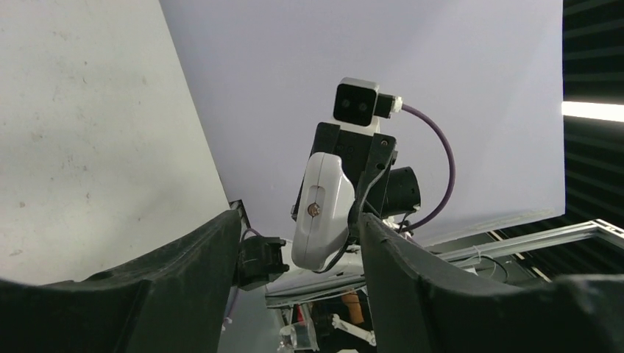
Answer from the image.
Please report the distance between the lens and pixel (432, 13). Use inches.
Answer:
about 29.5 inches
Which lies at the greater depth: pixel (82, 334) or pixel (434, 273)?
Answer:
pixel (434, 273)
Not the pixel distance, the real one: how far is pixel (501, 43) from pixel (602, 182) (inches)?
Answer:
about 82.2 inches
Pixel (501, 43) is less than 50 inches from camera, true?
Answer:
yes
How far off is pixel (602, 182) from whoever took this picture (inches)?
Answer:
about 84.9 inches
